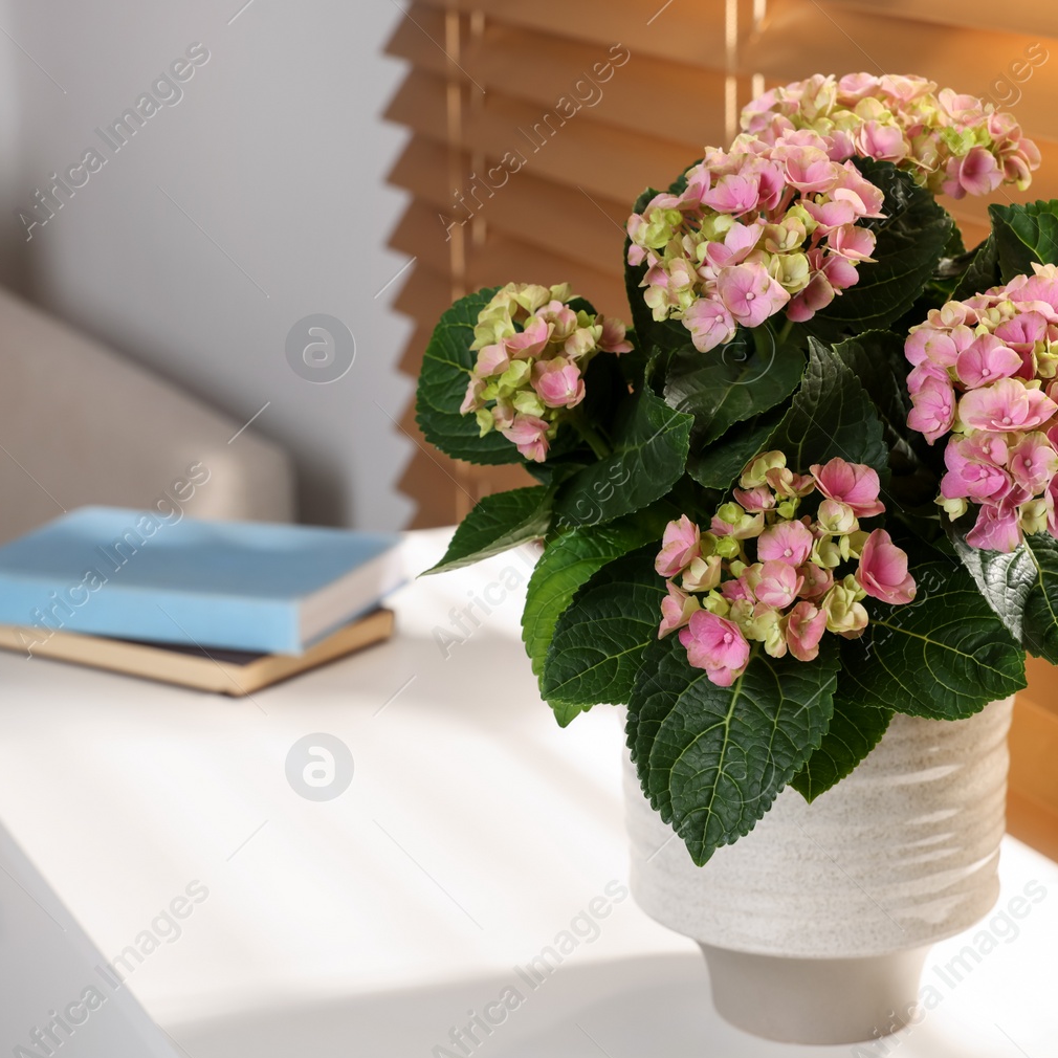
Looking at this picture, how long is the hydrangea flower cluster at <901, 128>?
Answer: 4.4 in
Hey, how wide's the white ceramic pot?
Answer: 5.4 in
